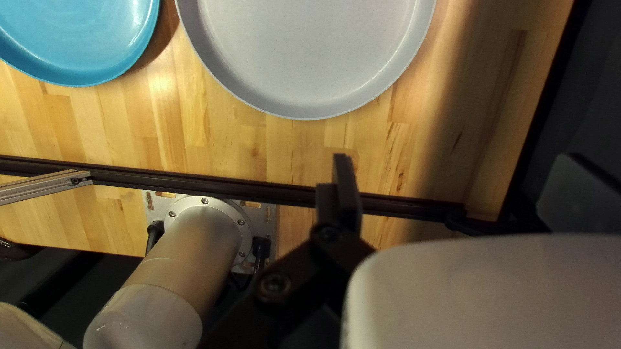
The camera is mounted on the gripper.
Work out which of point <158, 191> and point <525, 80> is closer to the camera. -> Point <525, 80>
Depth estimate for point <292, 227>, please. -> 474 mm
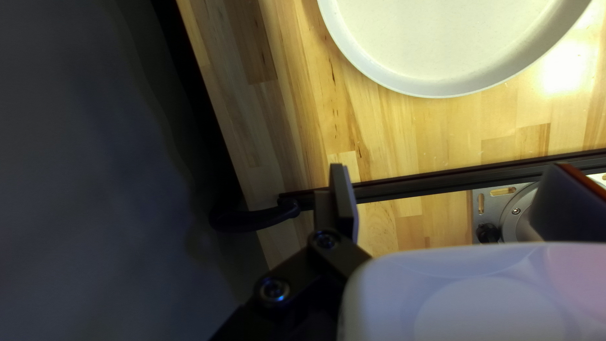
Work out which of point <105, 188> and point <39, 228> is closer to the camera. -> Point <39, 228>
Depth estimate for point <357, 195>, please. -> 420 mm
